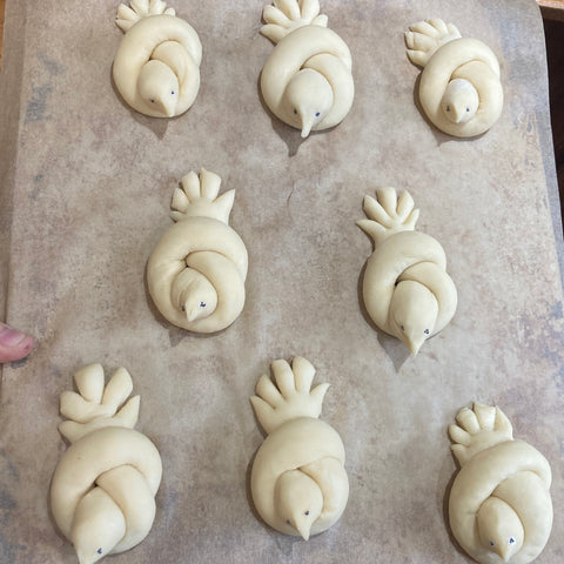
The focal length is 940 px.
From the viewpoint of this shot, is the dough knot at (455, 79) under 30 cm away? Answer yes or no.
no
